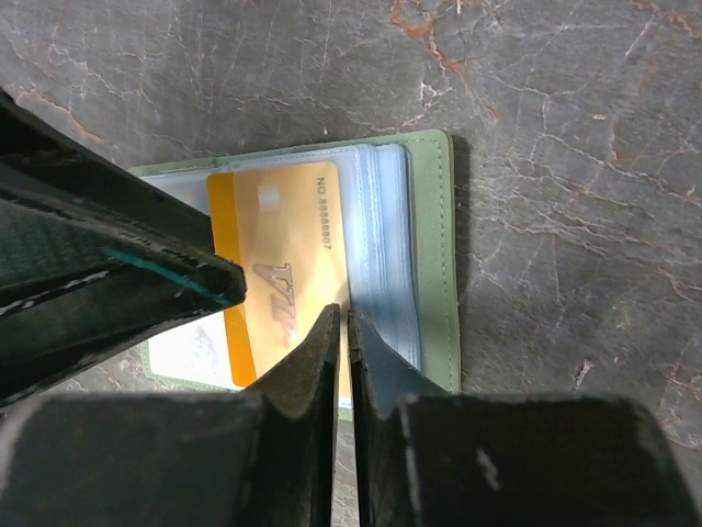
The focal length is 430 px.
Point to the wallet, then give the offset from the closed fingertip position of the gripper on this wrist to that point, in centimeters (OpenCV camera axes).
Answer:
[439,253], offset (3.1, -2.1, -1.2)

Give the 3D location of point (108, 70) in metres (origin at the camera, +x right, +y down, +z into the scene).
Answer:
(-0.117, -0.094, 0.207)

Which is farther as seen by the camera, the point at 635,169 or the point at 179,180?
the point at 179,180

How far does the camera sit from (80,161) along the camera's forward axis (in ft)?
0.468

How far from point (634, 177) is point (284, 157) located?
10.6 cm

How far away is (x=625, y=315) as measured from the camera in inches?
4.72

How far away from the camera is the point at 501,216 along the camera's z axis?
132 mm

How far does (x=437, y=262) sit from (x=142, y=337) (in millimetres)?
92

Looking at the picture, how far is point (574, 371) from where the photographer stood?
128mm

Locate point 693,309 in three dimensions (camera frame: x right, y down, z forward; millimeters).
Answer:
(91, 12, 112)

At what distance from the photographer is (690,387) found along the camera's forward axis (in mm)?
115

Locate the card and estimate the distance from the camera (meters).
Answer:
(280,253), 0.155 meters

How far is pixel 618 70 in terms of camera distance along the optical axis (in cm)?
11.3

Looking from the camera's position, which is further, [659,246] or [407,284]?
[407,284]

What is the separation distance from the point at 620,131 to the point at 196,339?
174 mm

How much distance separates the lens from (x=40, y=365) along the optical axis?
0.368ft

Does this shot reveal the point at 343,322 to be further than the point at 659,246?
Yes

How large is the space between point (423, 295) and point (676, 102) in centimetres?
8.5

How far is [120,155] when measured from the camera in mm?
211
